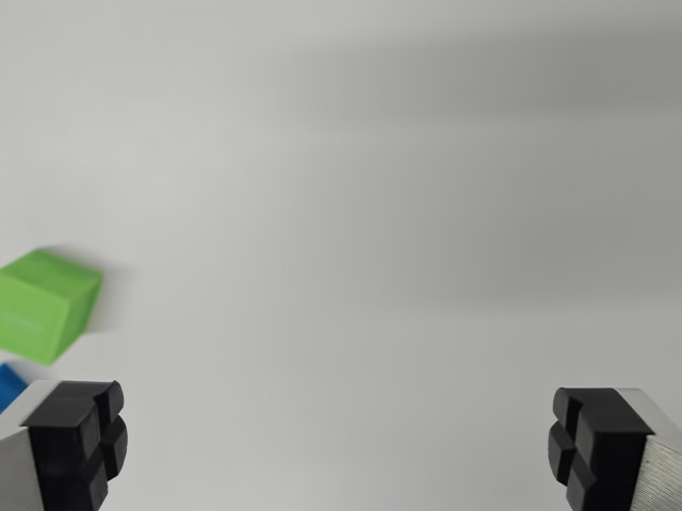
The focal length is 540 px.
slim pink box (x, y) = Not in this picture
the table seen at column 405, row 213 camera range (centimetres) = 40.3
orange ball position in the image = Not found
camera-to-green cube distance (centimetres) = 36.5
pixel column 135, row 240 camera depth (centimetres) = 40.7
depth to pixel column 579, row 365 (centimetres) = 44.2
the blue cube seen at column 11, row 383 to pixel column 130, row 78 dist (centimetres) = 25.9
